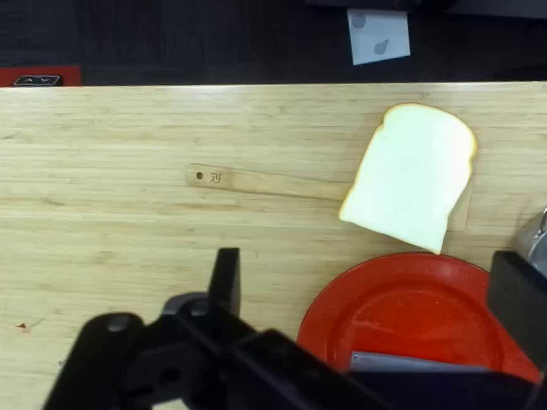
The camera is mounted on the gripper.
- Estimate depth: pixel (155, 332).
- roughly 4.5 inches
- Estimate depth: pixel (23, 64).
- roughly 57.4 inches
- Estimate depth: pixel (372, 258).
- roughly 19.8 inches
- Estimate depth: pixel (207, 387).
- roughly 4.6 inches
